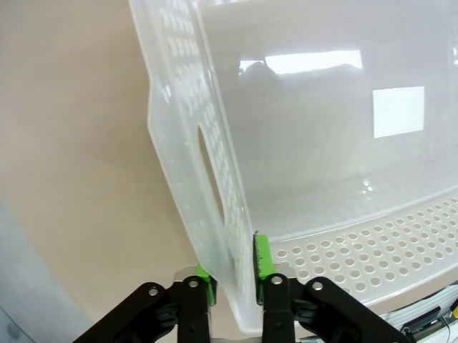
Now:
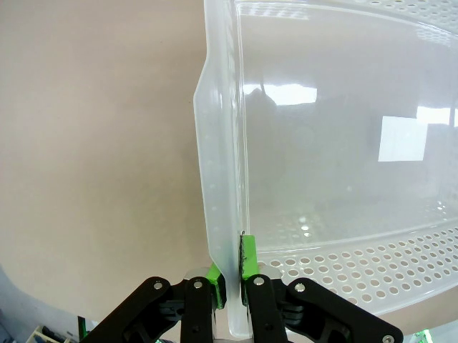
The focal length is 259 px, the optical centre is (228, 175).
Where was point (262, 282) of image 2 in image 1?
on the gripper
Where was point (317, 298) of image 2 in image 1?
on the gripper
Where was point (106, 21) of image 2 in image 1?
out of view
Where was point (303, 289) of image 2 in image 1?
on the gripper
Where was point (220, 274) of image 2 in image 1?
on the gripper
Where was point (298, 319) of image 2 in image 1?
on the gripper
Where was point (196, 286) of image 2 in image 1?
on the gripper
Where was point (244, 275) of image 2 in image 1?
on the gripper
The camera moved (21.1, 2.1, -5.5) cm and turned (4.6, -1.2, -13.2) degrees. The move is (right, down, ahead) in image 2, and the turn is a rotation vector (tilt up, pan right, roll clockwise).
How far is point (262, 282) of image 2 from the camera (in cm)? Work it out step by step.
Same point in image 1: it moves with the camera, so can't triangulate
Depth ≈ 10.0 cm
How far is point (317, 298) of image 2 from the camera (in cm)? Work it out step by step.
Same point in image 1: it moves with the camera, so can't triangulate
Depth ≈ 8.8 cm
